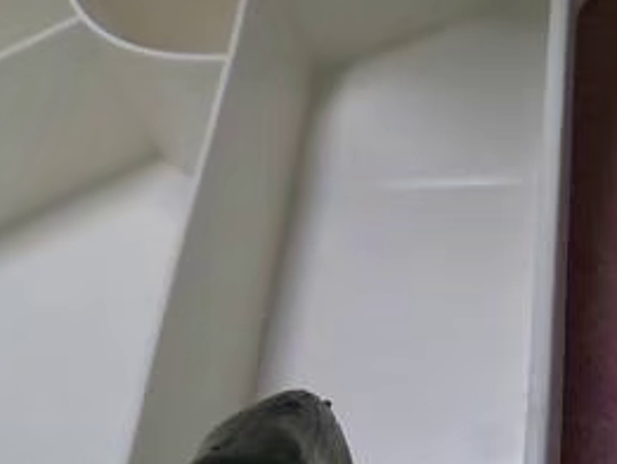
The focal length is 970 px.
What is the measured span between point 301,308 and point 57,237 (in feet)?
0.194

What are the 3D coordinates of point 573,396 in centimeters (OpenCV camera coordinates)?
(4.3, 2.6, 14.9)

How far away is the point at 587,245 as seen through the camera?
166 millimetres

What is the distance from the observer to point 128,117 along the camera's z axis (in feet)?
0.655

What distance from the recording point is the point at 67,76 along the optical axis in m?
0.191

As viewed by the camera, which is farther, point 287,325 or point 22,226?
point 22,226

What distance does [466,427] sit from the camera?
0.145 meters

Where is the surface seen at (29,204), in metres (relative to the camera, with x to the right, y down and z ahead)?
(-0.056, -0.005, 0.206)

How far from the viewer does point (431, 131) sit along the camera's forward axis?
0.610 ft

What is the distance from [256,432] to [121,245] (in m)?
0.118

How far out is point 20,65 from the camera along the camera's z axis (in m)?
0.186

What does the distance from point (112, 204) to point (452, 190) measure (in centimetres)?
7.1

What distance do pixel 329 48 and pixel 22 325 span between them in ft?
0.270

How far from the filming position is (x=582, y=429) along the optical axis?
0.145 meters

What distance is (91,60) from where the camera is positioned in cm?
19.0

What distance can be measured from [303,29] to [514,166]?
0.053 metres

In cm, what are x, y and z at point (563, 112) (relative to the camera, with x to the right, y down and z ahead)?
(4.0, -1.9, 14.9)

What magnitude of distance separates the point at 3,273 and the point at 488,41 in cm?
10.8

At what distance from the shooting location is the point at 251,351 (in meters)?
0.168
